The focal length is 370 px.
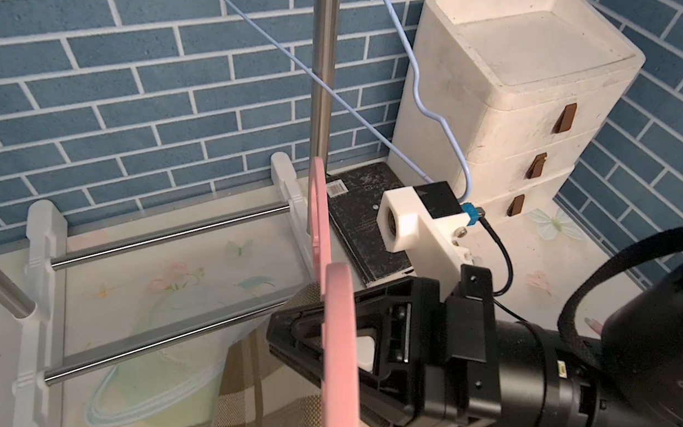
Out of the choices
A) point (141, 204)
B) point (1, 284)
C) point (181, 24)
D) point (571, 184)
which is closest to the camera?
point (1, 284)

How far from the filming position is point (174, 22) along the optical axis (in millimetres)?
477

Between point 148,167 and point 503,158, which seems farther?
point 148,167

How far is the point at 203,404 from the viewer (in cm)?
42.7

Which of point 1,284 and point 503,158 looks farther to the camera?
point 503,158

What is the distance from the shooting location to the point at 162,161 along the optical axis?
1.937 ft

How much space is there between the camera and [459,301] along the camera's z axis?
0.525ft

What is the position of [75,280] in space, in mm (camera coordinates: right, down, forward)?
(-376, 89, 515)

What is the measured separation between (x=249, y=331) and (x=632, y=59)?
2.051 feet

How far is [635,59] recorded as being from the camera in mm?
528

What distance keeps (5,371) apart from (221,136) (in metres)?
0.403

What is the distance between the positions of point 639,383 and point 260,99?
56.1 cm

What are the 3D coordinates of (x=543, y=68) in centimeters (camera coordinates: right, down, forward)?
(25.9, -17.1, 49.2)

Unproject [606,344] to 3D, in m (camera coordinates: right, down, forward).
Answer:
(0.121, 0.056, 0.166)

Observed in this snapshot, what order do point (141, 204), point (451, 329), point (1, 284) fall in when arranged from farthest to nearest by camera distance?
point (141, 204) > point (1, 284) > point (451, 329)

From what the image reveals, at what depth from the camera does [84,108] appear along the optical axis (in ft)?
1.626

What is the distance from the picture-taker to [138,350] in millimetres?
442

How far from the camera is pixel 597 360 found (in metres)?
0.169

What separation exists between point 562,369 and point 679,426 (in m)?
0.043

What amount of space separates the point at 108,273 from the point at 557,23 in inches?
29.49

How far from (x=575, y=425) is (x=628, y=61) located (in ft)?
1.749

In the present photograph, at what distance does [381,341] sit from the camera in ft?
0.574

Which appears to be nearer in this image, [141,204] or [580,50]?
[580,50]
